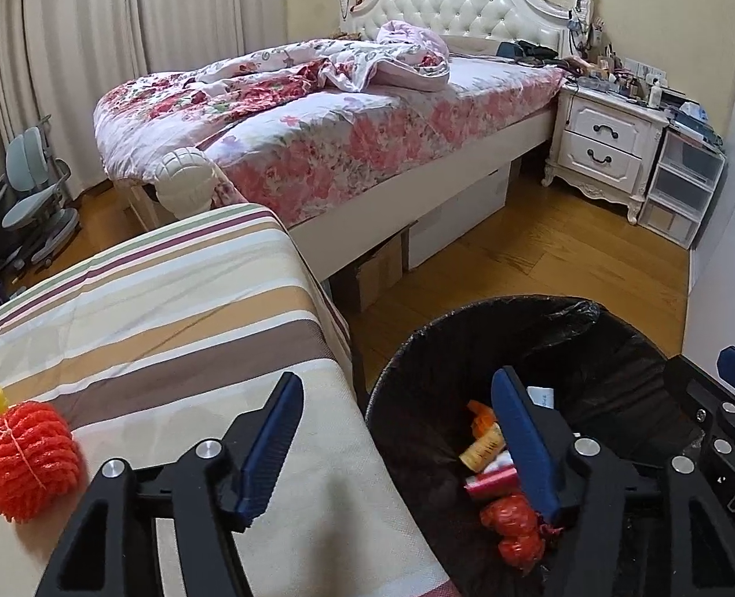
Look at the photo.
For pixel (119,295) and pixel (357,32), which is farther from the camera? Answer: pixel (357,32)
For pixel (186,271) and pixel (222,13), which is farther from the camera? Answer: pixel (222,13)
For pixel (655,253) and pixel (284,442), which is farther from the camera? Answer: pixel (655,253)
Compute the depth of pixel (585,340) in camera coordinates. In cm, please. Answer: 27.0
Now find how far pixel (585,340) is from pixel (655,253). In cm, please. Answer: 138.3
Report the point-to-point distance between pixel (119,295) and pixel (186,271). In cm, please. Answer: 6.1
